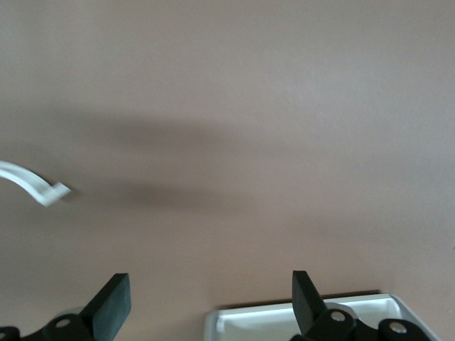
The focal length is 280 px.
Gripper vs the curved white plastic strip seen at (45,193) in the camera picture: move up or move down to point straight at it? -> up
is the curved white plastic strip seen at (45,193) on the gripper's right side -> Nope.
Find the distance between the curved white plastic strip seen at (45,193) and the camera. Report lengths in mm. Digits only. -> 339
